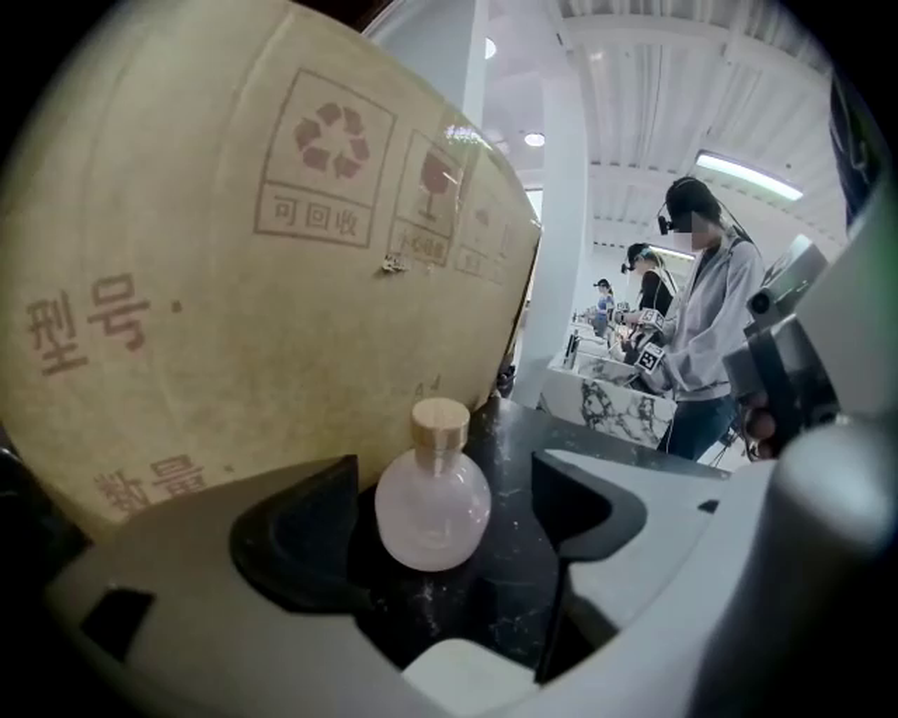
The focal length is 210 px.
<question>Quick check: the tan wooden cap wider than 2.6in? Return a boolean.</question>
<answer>False</answer>
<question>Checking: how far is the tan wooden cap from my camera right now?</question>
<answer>Roughly 4.0in.</answer>
